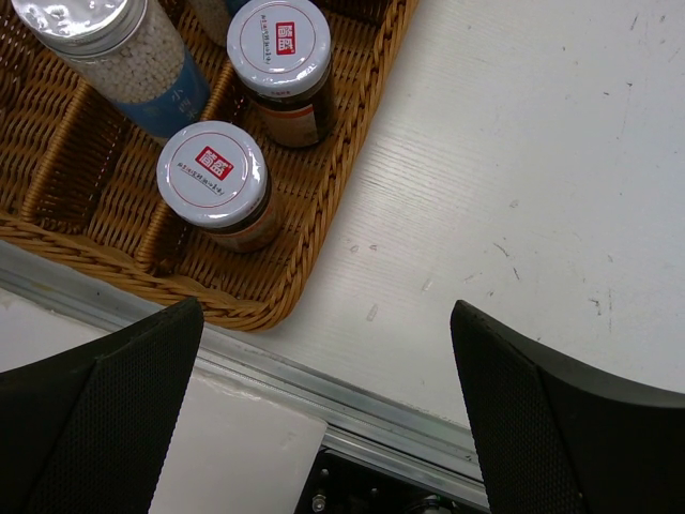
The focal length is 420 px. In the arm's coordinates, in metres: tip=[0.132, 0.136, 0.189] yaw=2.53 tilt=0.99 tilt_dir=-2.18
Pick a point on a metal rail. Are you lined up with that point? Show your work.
Metal rail: pixel (415, 419)
Spot straight below the gripper: (337, 308)
Error right in the image ≈ 0.060 m
Error up in the image ≈ -0.086 m
Image right, in the arm's axes = (cos(yaw), sin(yaw)) = (cos(2.53), sin(2.53)) = (-0.819, 0.574)
Image up, in the arm's axes = (-sin(yaw), cos(yaw)) = (-0.574, -0.819)
Move = error right · image right + error up · image up = 0.060 · (-0.819, 0.574) + (-0.086) · (-0.574, -0.819) = (0.000, 0.105) m
Goal = tip + move = (0.132, 0.136) + (0.000, 0.105) = (0.132, 0.241) m
Distance to move = √(0.000² + 0.105²) = 0.105 m
Lined up (within 0.02 m)? 0.105 ≥ 0.02, so no
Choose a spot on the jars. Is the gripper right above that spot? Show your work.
Jars: pixel (211, 182)
Spot straight below the gripper: (337, 308)
Error right in the image ≈ -0.070 m
Error up in the image ≈ 0.070 m
Image right, in the arm's axes = (cos(yaw), sin(yaw)) = (cos(2.53), sin(2.53)) = (-0.819, 0.574)
Image up, in the arm's axes = (-sin(yaw), cos(yaw)) = (-0.574, -0.819)
Move = error right · image right + error up · image up = -0.070 · (-0.819, 0.574) + 0.070 · (-0.574, -0.819) = (0.017, -0.098) m
Goal = tip + move = (0.132, 0.136) + (0.017, -0.098) = (0.149, 0.038) m
Distance to move = √(0.017² + (-0.098)²) = 0.099 m
Lined up (within 0.02 m)? 0.099 ≥ 0.02, so no
